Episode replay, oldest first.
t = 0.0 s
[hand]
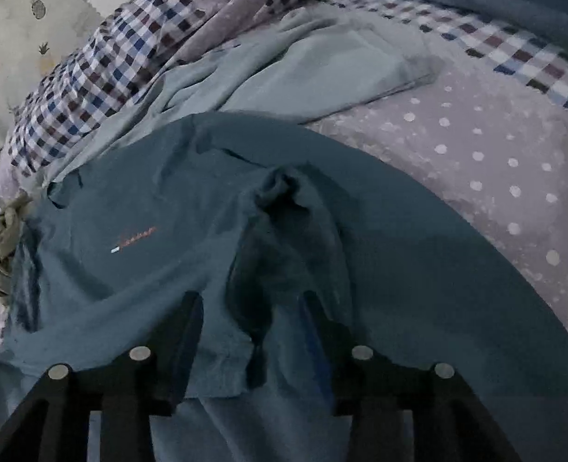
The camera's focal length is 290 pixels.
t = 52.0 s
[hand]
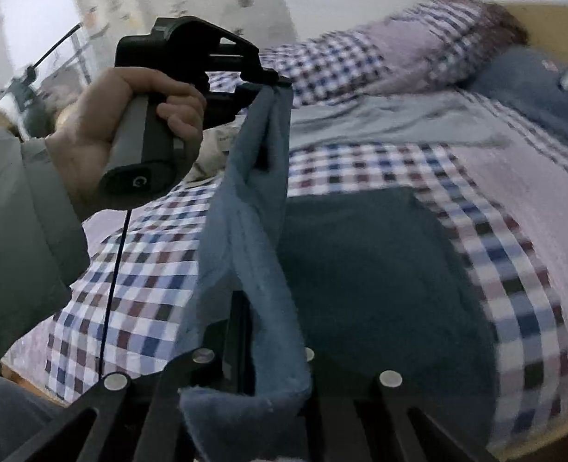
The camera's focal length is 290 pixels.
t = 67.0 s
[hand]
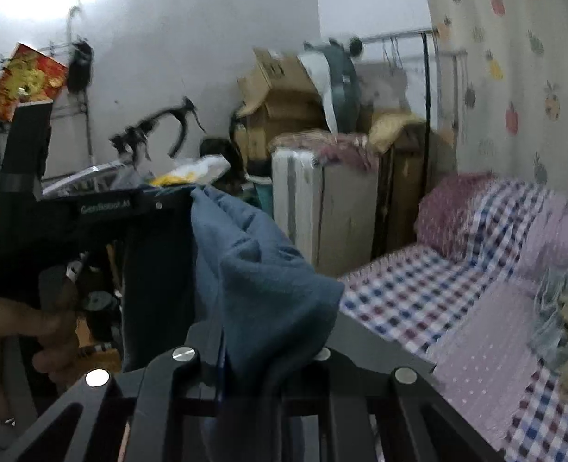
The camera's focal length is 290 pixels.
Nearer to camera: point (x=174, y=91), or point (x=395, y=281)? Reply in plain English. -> Comparing point (x=174, y=91) with point (x=395, y=281), the nearer to the camera is point (x=395, y=281).
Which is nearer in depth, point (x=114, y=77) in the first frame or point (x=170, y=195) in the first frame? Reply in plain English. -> Looking at point (x=114, y=77) in the first frame and point (x=170, y=195) in the first frame, what sits nearer the lens is point (x=170, y=195) in the first frame.
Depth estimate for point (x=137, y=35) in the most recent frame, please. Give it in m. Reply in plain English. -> The image puts point (x=137, y=35) in the most recent frame at a depth of 1.187 meters.
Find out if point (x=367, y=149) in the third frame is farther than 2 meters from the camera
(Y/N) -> N
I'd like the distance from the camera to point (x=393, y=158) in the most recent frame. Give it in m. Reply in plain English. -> The depth of point (x=393, y=158) in the most recent frame is 1.282 meters.
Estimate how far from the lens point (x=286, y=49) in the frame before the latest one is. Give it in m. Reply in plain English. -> The camera depth at point (x=286, y=49) in the frame before the latest one is 1.032 meters.
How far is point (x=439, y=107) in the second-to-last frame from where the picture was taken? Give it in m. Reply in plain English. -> The z-distance from the camera to point (x=439, y=107) in the second-to-last frame is 0.604 meters.
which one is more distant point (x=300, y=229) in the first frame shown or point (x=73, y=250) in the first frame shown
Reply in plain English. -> Of the pair point (x=300, y=229) in the first frame shown and point (x=73, y=250) in the first frame shown, the one farther out is point (x=73, y=250) in the first frame shown.
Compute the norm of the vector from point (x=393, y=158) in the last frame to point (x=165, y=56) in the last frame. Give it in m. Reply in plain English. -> The distance separating point (x=393, y=158) in the last frame and point (x=165, y=56) in the last frame is roughly 1.370 meters.
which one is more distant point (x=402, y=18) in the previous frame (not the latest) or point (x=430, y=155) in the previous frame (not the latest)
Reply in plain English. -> Of point (x=402, y=18) in the previous frame (not the latest) and point (x=430, y=155) in the previous frame (not the latest), the more remote from the camera is point (x=402, y=18) in the previous frame (not the latest).
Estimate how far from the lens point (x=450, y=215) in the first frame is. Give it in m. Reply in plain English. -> Along the camera's viewing axis, point (x=450, y=215) in the first frame is 0.141 meters out.
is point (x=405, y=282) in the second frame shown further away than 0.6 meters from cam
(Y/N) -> N
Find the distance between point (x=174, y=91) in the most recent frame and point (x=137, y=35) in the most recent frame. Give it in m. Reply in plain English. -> The real-world distance between point (x=174, y=91) in the most recent frame and point (x=137, y=35) in the most recent frame is approximately 0.433 meters.
